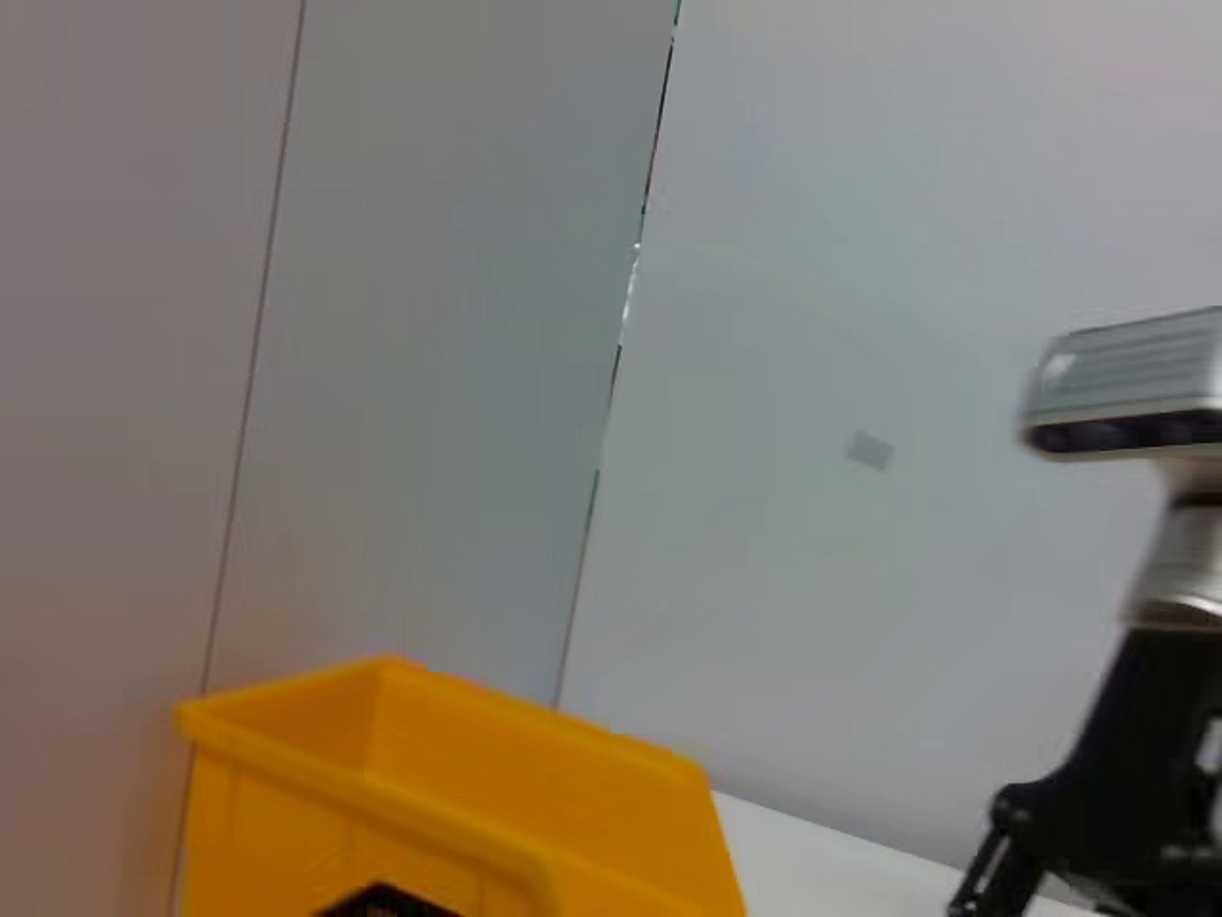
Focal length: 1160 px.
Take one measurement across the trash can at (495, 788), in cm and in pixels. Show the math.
Physical span ≈ 21.8 cm
Opposite edges: (191, 788), (707, 788)
Apparent span = 707 − 191 = 516 px
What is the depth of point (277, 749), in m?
0.458
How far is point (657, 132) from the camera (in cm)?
86.1
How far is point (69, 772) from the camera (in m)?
0.459
